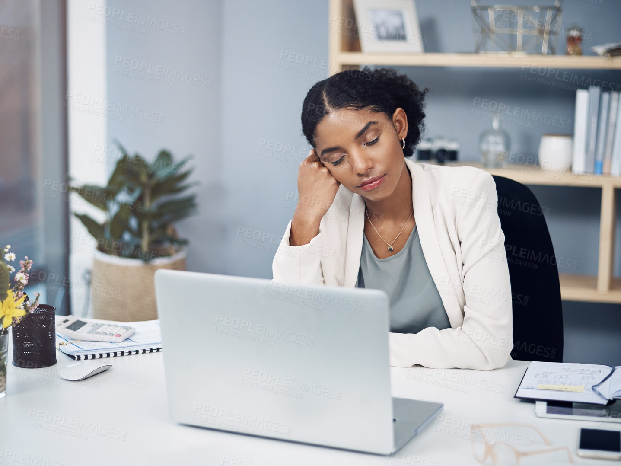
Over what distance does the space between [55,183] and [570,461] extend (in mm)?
2891

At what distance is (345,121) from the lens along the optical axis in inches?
59.5

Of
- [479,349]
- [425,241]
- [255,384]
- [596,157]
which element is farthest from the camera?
[596,157]

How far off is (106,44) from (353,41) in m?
1.26

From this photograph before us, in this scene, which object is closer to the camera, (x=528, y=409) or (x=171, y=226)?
(x=528, y=409)

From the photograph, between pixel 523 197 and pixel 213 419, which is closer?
pixel 213 419

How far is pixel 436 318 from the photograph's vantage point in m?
1.55

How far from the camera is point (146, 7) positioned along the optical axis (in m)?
3.05

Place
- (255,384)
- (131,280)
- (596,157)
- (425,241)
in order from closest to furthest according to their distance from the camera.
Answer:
1. (255,384)
2. (425,241)
3. (596,157)
4. (131,280)

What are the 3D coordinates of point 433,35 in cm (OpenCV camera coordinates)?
(50, -80, 265)

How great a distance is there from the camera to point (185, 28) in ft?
9.91

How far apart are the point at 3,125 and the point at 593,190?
99.1 inches

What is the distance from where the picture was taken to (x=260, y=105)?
9.72ft

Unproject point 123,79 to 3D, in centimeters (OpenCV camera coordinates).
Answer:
(-89, -73, 312)

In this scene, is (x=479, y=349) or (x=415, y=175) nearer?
(x=479, y=349)

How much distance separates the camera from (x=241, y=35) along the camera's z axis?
9.64 feet

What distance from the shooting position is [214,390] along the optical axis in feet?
3.19

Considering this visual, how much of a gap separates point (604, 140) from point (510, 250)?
101 centimetres

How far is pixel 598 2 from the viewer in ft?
8.30

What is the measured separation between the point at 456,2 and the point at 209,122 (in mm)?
1212

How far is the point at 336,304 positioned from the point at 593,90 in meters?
1.83

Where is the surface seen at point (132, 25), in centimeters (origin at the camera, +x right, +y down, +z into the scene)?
(-84, -98, 308)

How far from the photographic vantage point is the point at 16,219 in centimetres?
298
